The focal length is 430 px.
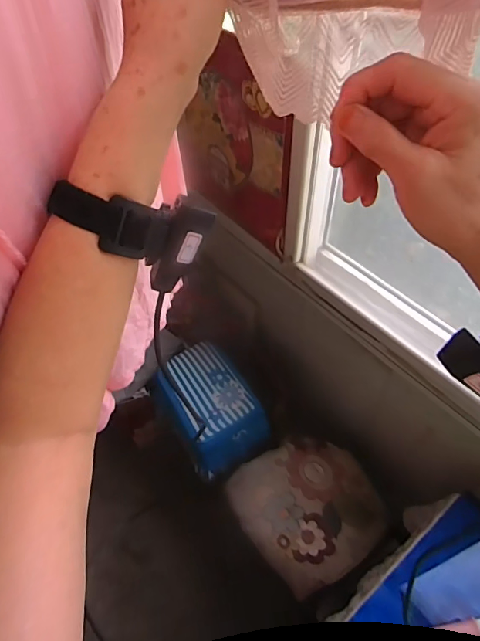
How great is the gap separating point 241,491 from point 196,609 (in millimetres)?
592

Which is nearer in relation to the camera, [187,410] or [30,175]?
[30,175]

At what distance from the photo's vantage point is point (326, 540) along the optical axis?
3.561 feet

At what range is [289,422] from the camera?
1420mm

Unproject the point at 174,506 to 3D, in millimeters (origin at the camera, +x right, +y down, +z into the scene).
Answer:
(-231, 657, 1530)

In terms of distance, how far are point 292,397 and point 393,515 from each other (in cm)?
43.7

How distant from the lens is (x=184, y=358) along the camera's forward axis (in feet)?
4.364

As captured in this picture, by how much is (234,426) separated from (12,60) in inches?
42.13

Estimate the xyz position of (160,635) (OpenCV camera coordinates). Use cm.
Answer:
(-25.3, 101.0, 138.4)

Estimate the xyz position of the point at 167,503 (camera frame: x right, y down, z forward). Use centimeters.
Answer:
(-25.6, 64.9, 153.0)

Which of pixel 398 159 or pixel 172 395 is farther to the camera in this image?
pixel 172 395

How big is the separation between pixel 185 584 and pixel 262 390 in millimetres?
700

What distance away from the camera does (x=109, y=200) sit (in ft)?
0.871

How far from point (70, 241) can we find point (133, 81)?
0.099m

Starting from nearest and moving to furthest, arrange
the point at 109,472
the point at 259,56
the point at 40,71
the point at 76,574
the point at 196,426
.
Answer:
1. the point at 40,71
2. the point at 76,574
3. the point at 259,56
4. the point at 196,426
5. the point at 109,472

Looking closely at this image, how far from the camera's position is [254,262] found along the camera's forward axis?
4.426 feet

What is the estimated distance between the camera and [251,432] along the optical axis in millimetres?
1221

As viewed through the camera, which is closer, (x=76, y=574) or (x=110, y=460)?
(x=76, y=574)

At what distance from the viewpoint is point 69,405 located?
11.29 inches

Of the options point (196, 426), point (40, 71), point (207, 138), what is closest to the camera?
point (40, 71)

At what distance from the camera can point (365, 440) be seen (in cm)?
121.2

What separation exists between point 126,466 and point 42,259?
140.6 cm

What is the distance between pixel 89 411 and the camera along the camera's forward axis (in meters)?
0.301
